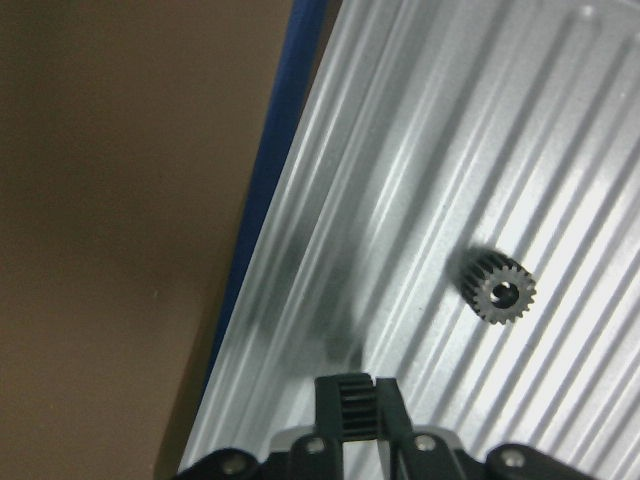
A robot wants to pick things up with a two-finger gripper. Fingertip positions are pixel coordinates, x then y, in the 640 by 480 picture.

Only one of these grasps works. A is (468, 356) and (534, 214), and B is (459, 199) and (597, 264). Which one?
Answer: A

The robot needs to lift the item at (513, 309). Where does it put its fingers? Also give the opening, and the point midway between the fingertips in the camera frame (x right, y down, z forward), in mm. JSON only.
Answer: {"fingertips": [[445, 328], [545, 241]], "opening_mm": 44, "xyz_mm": [57, 17, 155]}

